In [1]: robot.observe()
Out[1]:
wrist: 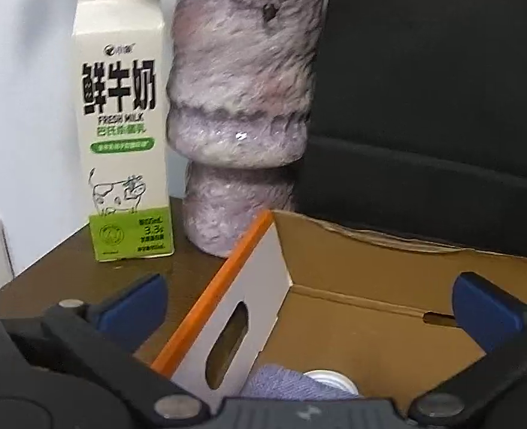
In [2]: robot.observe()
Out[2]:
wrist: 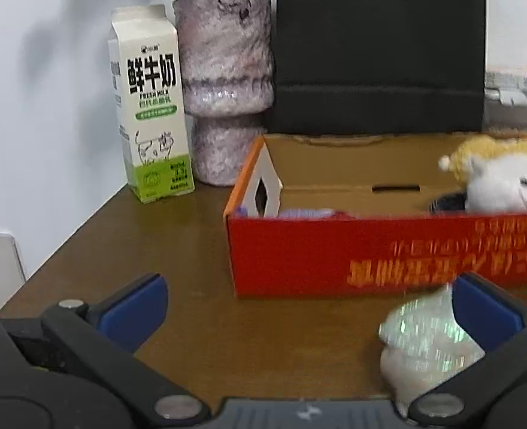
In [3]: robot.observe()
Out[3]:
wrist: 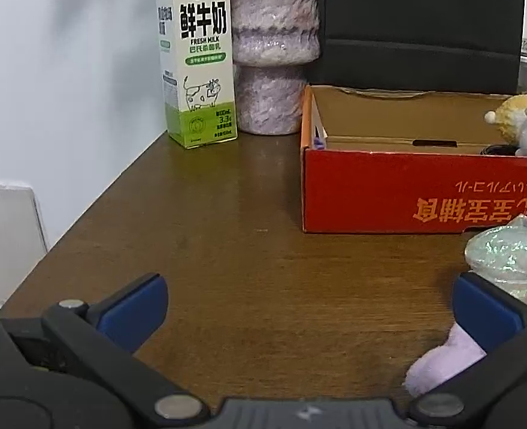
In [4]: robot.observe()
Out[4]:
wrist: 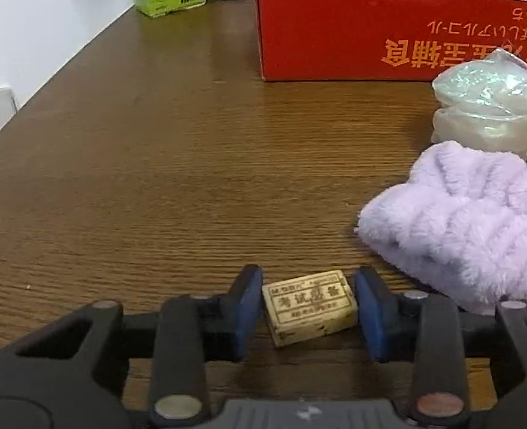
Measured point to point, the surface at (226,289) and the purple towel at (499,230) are 108 mm apart.
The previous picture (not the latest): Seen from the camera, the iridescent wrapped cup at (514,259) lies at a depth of 225 mm.
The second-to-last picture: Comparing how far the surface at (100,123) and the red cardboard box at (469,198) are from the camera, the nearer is the red cardboard box at (469,198).
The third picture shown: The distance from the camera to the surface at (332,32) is 512 mm.
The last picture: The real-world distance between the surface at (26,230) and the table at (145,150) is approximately 88 mm.
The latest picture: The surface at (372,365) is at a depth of 150 mm.
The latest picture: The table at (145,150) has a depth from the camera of 264 mm.
